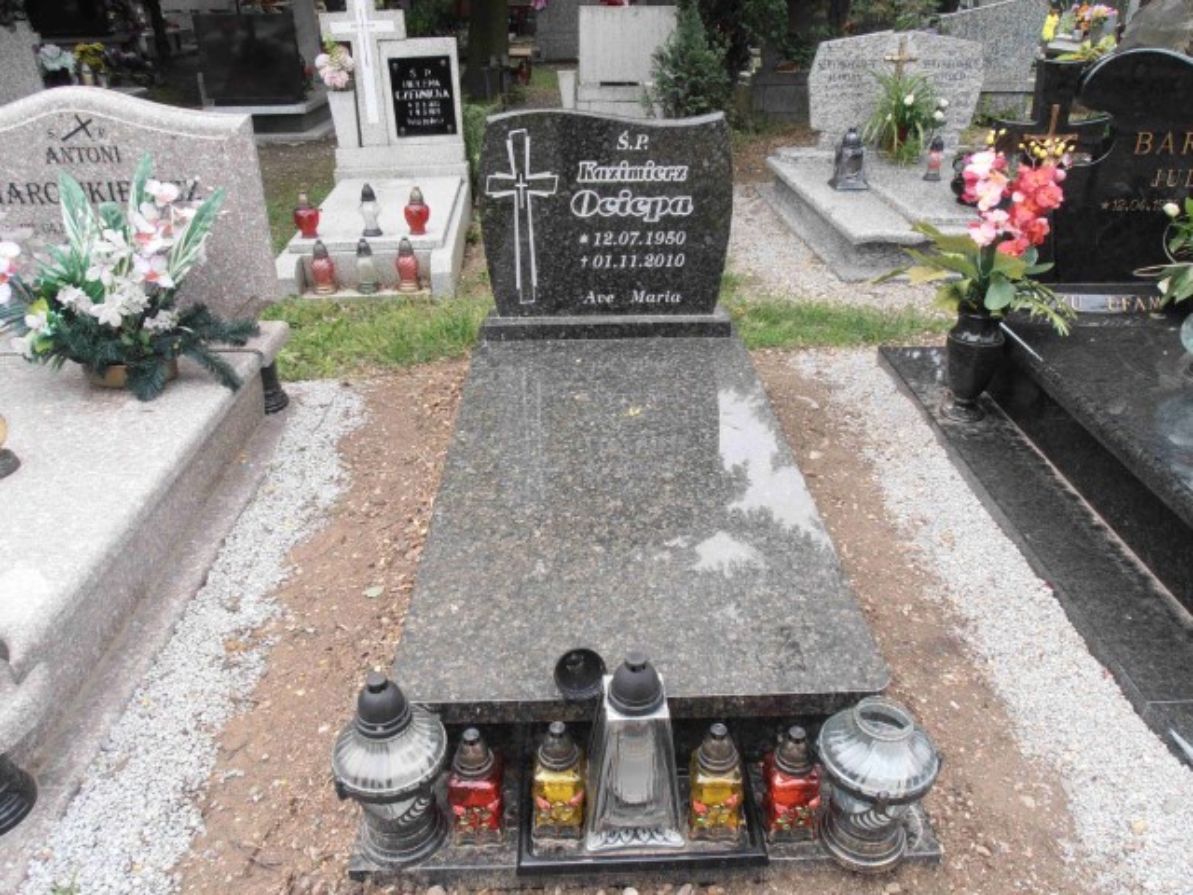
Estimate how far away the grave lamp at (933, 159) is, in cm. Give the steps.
Edge pixels: (939, 136), (930, 181)
True span ≈ 26.6 cm
Span in the image = √((939 − 930)² + (181 − 136)²) = 46 px
Focal length ≈ 1030 px
Depth = focal length × true span ÷ span in the image = 1030 × 26.6 ÷ 46 = 595.6 cm
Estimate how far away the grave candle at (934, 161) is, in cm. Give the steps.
Edge pixels: (939, 135), (930, 182)
True span ≈ 26.9 cm
Span in the image = √((939 − 930)² + (182 − 135)²) = 48 px
Depth = focal length × true span ÷ span in the image = 1030 × 26.9 ÷ 48 = 577.2 cm
